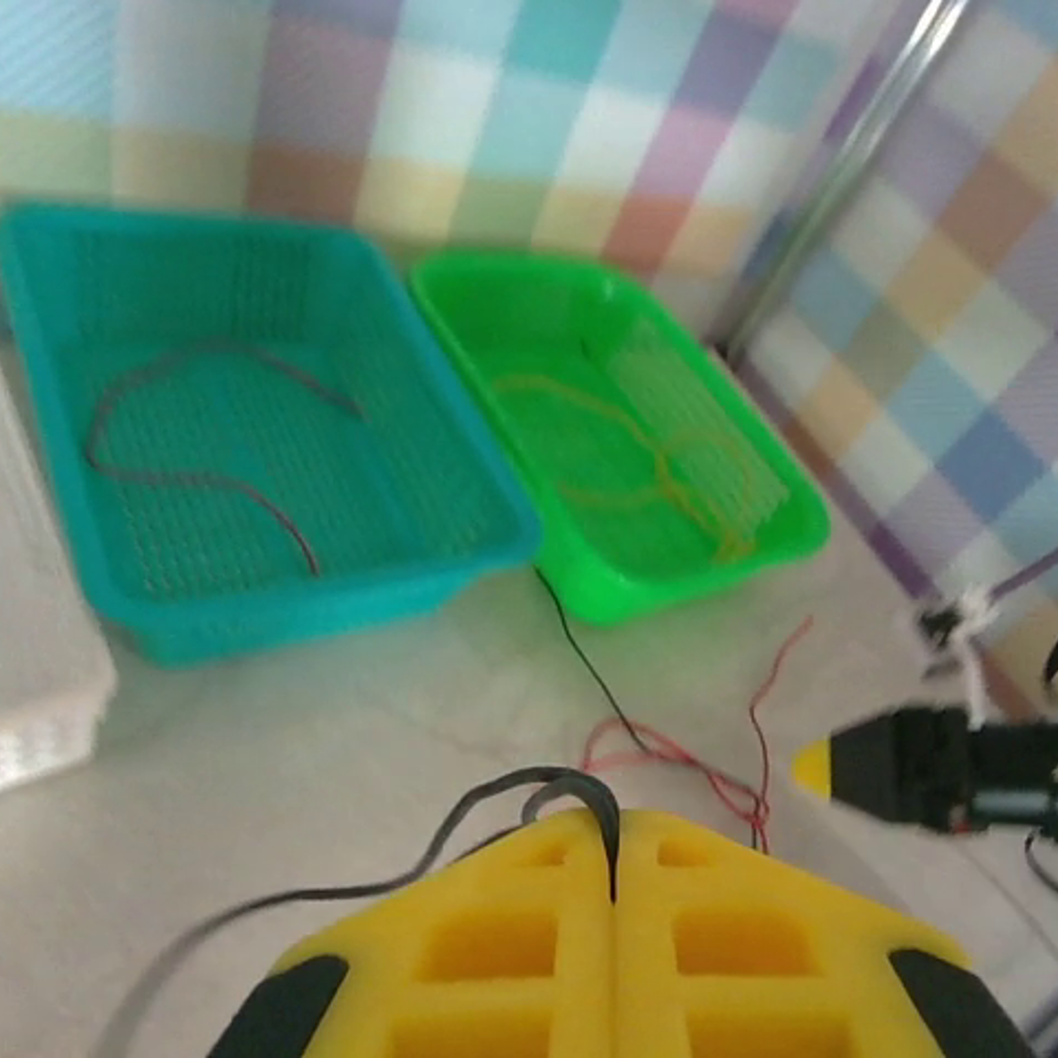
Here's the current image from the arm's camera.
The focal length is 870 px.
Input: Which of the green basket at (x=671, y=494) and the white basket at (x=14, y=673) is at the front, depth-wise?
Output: The white basket
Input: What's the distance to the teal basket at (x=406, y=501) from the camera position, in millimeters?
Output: 648 mm
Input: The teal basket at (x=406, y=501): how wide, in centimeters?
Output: 26.6 cm
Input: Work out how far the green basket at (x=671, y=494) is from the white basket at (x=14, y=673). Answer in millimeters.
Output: 522 mm
